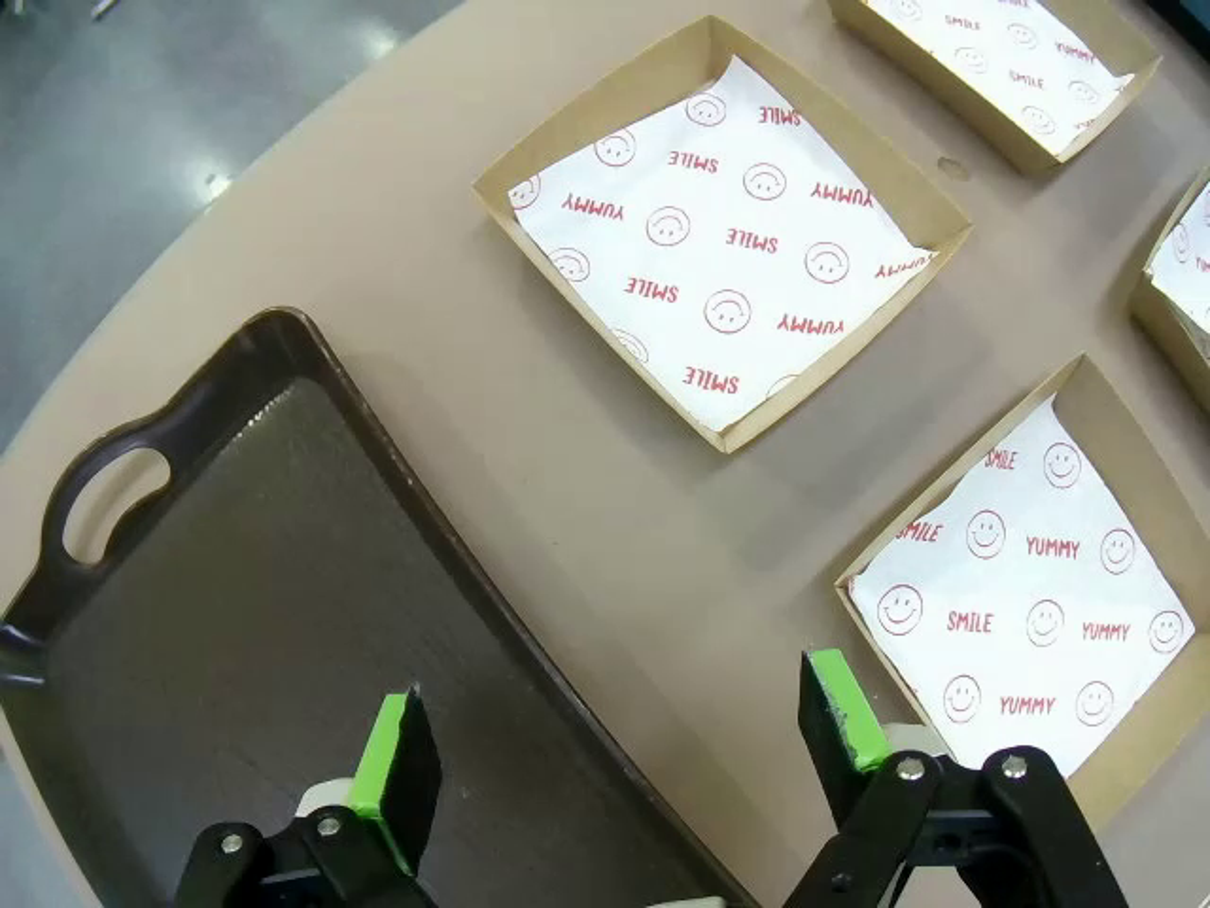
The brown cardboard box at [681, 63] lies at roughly twenty-six centimetres from the camera.
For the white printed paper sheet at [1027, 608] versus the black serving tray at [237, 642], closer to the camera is the white printed paper sheet.
